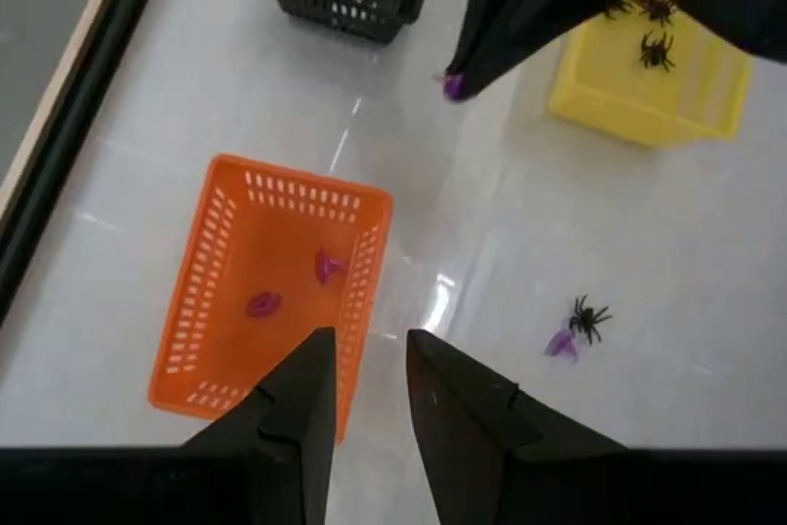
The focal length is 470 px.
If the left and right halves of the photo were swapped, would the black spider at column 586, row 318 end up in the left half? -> Yes.
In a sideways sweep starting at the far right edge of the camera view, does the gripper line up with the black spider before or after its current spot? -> Before.
